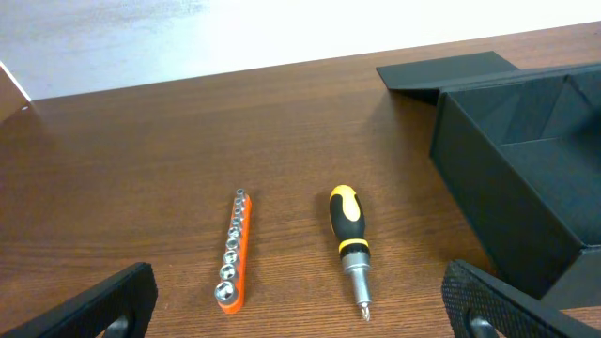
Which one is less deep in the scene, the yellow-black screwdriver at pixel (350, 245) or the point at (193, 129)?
Of the yellow-black screwdriver at pixel (350, 245) and the point at (193, 129), the camera is closer to the yellow-black screwdriver at pixel (350, 245).
